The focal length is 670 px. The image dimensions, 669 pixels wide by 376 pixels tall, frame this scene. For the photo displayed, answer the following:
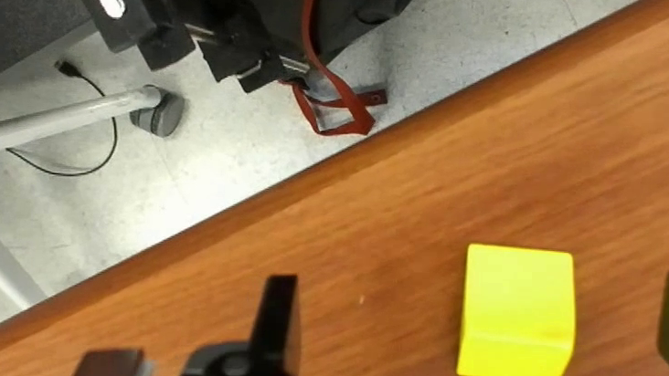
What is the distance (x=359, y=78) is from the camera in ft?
3.066

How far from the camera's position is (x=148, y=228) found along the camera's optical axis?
102.0 centimetres

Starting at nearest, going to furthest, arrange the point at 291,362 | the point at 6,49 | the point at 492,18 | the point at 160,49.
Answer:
the point at 291,362 < the point at 160,49 < the point at 6,49 < the point at 492,18

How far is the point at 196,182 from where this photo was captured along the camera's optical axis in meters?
0.996

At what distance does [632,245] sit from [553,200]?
0.083ft

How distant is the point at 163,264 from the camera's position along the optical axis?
215mm

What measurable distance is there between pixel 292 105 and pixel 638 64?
79.2cm

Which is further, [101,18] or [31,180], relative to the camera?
[31,180]

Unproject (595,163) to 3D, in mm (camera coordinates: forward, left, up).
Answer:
(183, -72, 7)

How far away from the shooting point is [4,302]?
1.083 m

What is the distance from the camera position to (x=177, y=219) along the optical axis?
1009 mm

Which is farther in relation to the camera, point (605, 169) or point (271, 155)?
point (271, 155)

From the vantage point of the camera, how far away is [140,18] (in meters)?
0.201

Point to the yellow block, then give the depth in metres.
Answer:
(517, 311), 0.177 metres

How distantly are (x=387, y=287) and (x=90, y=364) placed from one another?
0.104m

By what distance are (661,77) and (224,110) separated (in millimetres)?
837

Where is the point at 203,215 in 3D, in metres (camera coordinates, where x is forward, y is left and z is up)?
(1.000, 0.192, -0.042)

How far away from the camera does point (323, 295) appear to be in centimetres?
20.4
